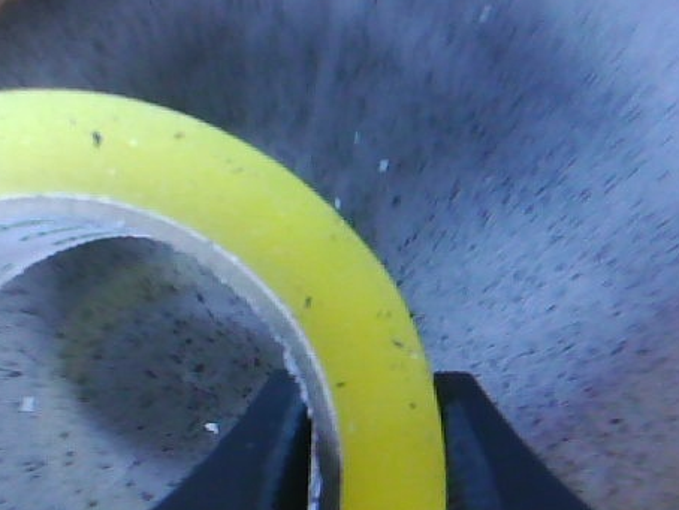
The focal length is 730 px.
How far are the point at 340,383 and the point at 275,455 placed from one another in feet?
0.051

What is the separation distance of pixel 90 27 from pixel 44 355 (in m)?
0.098

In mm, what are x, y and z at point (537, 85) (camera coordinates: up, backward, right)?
(56, -243, 66)

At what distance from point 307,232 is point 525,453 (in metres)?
0.041

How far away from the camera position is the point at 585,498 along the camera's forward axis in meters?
0.229

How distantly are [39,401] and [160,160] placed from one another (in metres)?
0.128

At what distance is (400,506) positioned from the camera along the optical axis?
0.099 metres

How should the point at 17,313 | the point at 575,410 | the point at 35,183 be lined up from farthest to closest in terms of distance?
the point at 575,410, the point at 17,313, the point at 35,183

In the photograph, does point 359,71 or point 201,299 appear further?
point 359,71

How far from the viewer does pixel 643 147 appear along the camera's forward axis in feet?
0.805

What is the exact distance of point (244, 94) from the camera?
230mm

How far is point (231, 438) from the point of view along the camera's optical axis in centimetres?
9.3

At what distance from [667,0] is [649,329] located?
0.115 metres

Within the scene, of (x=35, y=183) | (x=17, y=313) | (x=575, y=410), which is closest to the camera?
(x=35, y=183)

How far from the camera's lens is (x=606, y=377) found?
23.4 cm

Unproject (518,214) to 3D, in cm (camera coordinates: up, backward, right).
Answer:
(1.3, -23.7, 5.8)

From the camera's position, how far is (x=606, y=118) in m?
0.245

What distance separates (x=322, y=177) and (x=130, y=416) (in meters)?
0.089

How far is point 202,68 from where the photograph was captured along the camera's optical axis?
0.229m

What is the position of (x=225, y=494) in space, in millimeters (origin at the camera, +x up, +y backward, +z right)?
(-26, -80, -12)

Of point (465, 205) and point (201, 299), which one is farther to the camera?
point (465, 205)

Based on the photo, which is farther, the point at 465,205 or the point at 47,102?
the point at 465,205

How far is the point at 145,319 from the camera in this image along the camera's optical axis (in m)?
0.209
